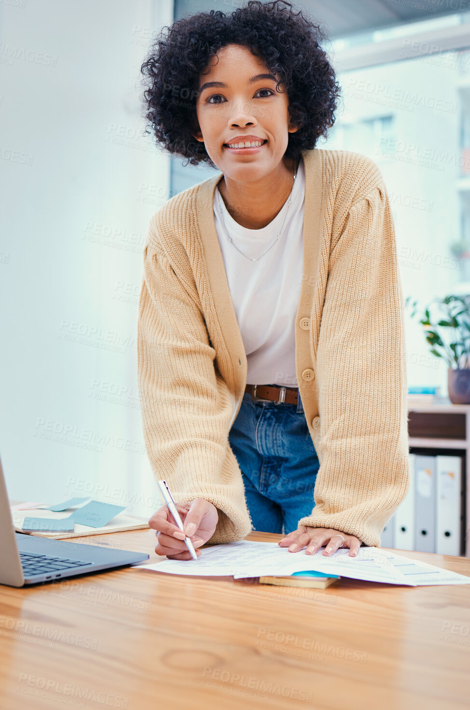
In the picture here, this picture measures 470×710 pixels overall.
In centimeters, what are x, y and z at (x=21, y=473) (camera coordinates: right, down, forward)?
(-86, 48, 282)

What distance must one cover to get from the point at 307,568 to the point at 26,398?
2.26m

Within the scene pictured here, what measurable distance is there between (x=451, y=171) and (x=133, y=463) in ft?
6.80

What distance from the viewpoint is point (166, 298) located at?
4.37 ft

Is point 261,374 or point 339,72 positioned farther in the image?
point 339,72

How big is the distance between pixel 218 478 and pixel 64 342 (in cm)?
210

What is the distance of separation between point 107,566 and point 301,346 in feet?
1.85

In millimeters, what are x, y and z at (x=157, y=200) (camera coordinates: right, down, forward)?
(-413, -820, 3675)

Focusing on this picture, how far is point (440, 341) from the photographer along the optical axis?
2.68 metres

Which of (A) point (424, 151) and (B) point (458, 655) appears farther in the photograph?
(A) point (424, 151)

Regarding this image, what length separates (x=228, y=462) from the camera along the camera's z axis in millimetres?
1199

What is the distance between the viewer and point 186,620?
2.18 ft

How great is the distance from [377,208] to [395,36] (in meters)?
2.44

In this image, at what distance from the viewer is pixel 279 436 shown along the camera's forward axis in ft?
4.57

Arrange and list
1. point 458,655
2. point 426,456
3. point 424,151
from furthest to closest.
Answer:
1. point 424,151
2. point 426,456
3. point 458,655

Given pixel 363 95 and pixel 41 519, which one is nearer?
pixel 41 519

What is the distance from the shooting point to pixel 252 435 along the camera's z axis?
1.42 meters

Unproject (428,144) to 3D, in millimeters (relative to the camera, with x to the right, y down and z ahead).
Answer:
(907, -985, 3225)

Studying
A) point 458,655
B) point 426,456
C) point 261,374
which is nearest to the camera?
point 458,655

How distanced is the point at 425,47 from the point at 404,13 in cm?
21

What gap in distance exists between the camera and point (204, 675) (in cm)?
53

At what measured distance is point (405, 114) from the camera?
3275mm

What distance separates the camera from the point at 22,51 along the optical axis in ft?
9.40
